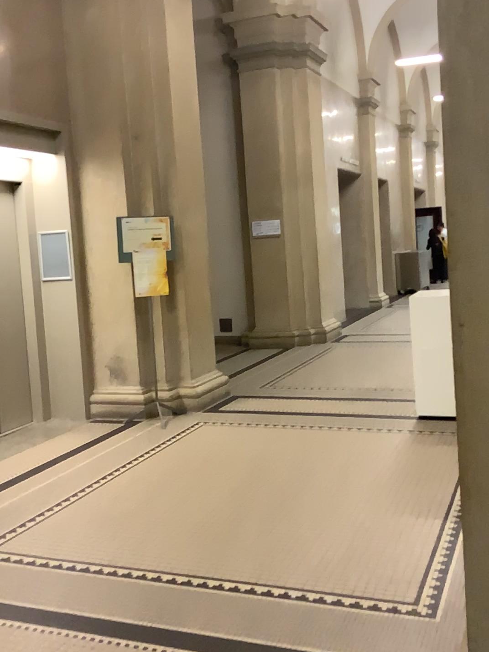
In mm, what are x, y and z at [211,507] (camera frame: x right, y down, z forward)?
(-188, 1042, 4267)

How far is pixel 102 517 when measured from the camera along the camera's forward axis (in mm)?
4213

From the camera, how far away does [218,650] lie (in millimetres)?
2803

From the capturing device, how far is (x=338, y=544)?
3634 mm

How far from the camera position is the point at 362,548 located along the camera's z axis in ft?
11.7

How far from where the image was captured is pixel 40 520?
4.21 metres

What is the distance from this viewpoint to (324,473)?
4702 millimetres

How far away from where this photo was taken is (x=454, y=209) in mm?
1764

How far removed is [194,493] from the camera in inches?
178

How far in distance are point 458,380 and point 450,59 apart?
31.6 inches

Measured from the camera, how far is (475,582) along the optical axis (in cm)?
187

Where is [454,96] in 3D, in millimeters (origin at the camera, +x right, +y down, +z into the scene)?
(509, -555, 1715)

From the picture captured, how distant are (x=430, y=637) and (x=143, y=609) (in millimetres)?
1184

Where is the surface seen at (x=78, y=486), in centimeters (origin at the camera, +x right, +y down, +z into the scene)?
(-106, 103, 475)

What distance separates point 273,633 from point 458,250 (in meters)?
1.82
